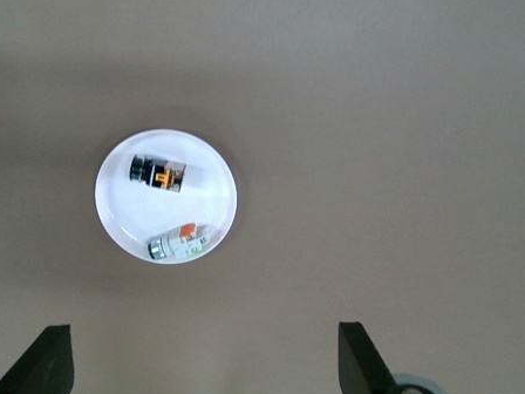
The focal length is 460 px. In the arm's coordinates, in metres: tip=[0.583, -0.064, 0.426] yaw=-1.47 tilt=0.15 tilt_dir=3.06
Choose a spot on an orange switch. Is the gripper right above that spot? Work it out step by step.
Orange switch: at (158, 172)
Going straight down, the gripper lands at: (231, 125)
Error right in the picture ≈ -0.091 m
Error up in the picture ≈ -0.053 m
Picture right, in the arm's axes = (cos(yaw), sin(yaw)) = (cos(-1.47), sin(-1.47)) = (0.101, -0.995)
Picture up, in the arm's axes = (-sin(yaw), cos(yaw)) = (0.995, 0.101)
Move = error right × picture right + error up × picture up = -0.091 × (0.101, -0.995) + (-0.053) × (0.995, 0.101) = (-0.062, 0.085) m
New position = tip + move = (0.583, -0.064) + (-0.062, 0.085) = (0.521, 0.021) m
Length of the move = √((-0.062)² + 0.085²) = 0.105 m
Lined up (within 0.02 m)? 0.105 ≥ 0.02, so no
